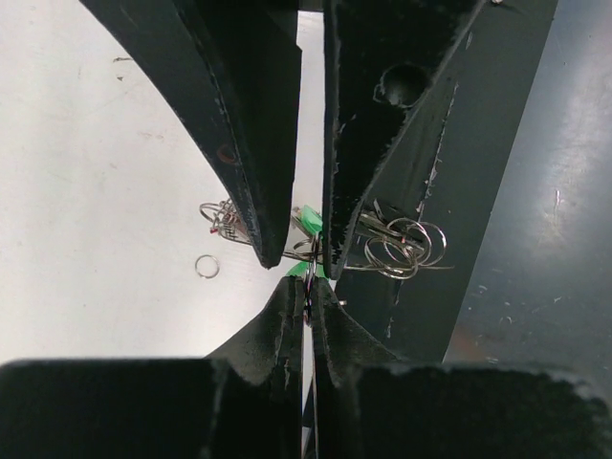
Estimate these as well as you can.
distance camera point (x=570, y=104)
14.6 in
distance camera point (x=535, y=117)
14.7 in
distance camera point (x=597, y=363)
16.7 in
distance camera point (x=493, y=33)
14.1 in
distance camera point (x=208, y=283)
15.9 in
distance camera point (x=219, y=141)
3.5 in
